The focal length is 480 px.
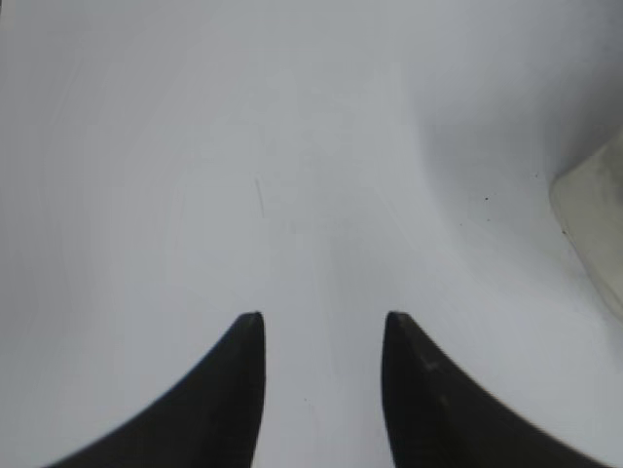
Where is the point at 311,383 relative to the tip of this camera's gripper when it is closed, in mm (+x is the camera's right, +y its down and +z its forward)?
(-2, 90, 243)

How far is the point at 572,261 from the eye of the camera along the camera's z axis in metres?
0.379

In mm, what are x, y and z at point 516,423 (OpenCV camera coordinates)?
(31, 31, 74)

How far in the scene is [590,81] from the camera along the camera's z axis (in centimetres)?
41.9

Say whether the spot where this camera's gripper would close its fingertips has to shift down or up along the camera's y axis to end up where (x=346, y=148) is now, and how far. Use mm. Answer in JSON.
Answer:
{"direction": "up", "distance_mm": 95}

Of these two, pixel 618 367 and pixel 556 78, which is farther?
pixel 556 78

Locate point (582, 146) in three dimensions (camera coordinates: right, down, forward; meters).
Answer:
(0.227, -0.060, 0.404)

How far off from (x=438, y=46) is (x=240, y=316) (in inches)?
11.58

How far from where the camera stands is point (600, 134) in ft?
1.332

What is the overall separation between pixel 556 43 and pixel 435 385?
44.0cm

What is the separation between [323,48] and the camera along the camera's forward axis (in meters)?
0.442

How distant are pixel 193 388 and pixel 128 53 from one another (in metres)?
0.439

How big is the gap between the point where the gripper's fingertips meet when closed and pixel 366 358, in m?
0.260

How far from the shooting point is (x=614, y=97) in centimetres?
41.4

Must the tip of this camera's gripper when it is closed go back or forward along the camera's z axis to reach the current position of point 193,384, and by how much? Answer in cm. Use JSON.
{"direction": "back", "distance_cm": 3.6}

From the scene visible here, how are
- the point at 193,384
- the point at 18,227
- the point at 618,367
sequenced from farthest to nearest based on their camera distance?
the point at 18,227 → the point at 618,367 → the point at 193,384

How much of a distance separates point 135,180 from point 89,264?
0.079 m

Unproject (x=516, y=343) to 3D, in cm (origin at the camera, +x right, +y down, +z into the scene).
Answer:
(15.5, 9.5, 36.4)

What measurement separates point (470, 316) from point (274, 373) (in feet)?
0.517

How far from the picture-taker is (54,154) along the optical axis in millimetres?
427

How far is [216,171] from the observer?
41.5cm

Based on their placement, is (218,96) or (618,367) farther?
(218,96)

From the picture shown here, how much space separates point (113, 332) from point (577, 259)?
1.215ft

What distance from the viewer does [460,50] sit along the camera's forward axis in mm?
434

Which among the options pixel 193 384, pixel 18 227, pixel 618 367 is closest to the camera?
pixel 193 384

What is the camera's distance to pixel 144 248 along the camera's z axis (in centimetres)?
39.9

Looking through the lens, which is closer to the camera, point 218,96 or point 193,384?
point 193,384
